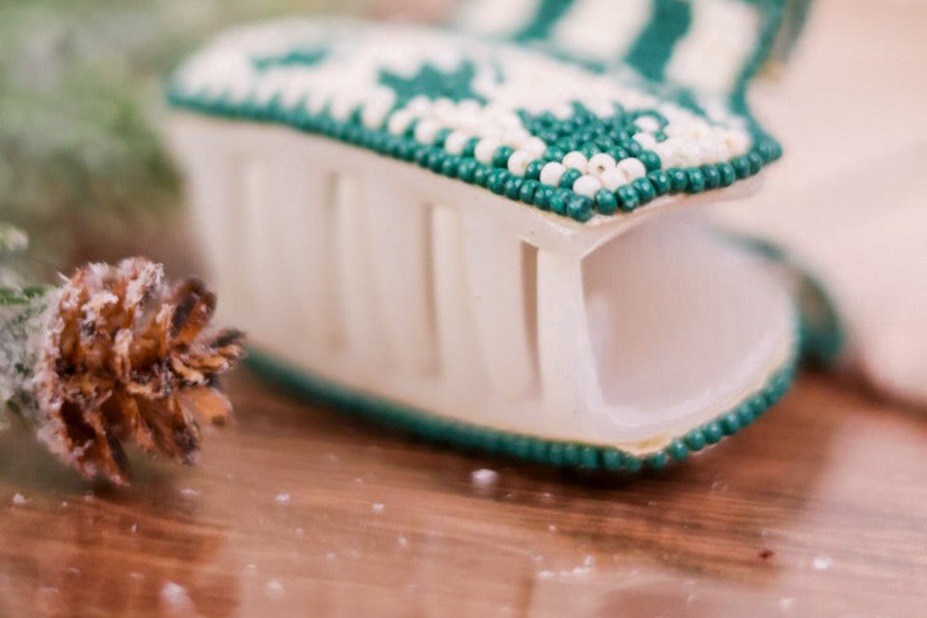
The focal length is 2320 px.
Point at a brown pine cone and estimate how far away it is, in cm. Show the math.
Location: (129, 368)
Opposite edges: (84, 475), (165, 275)
Apparent size = sqrt((165 - 84)**2 + (475 - 275)**2) = 216 px
Real size ~ 1.9 cm
Depth = focal length * real size / apparent size = 2320 * 1.9 / 216 = 20.4 cm
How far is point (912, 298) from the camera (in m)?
0.25
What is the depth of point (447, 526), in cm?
21.0
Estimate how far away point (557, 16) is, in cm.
25.3
